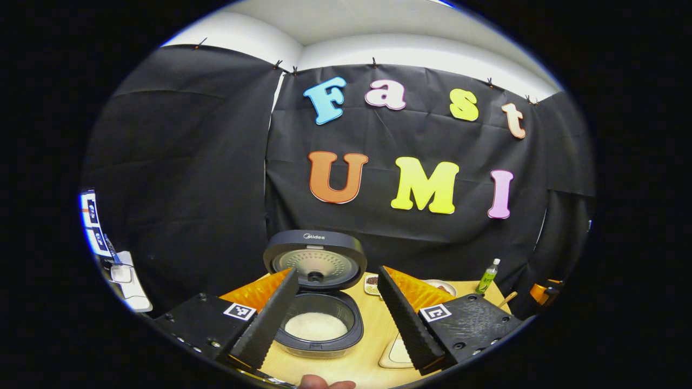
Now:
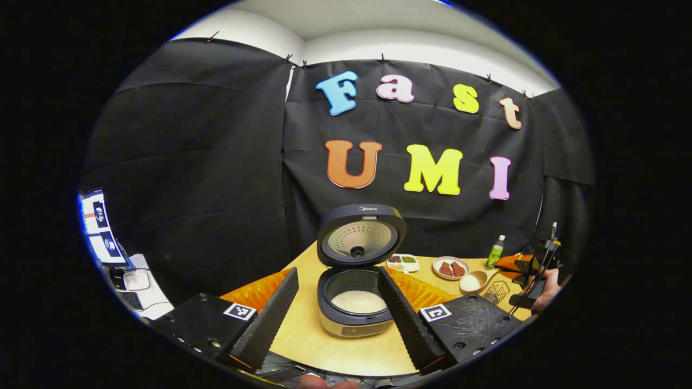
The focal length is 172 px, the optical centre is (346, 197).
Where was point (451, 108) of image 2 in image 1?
[447, 116]
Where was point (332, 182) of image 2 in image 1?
[314, 196]
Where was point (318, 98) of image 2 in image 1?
[305, 106]
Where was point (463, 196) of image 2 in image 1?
[458, 215]
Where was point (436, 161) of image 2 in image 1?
[428, 175]
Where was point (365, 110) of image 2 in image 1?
[353, 119]
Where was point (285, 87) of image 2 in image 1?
[273, 95]
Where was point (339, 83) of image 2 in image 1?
[327, 90]
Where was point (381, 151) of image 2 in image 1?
[367, 163]
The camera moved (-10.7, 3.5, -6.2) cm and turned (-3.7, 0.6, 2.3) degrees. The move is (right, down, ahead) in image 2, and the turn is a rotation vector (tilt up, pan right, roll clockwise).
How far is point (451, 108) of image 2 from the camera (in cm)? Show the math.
Match in image 1: (447, 116)
Lens distortion: too large to triangulate
Depth ≈ 75.5 cm
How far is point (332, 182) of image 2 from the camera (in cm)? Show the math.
Match in image 1: (314, 196)
Lens distortion: small
Corrected for the turn = (314, 196) rotated by (3.7, -0.6, -2.3) degrees = (312, 186)
Shift in x = 312 − 332 = -20 px
Pixels from centre = 312 − 346 = -34 px
Depth = (focal length × move right − pixels from centre × move ahead) / shift = (172 × (-10.7) − (-34) × (-6.2)) / (-20) = (-1840.4 − 210.8) / (-20) = -2051.2 / (-20) = 102.6 cm
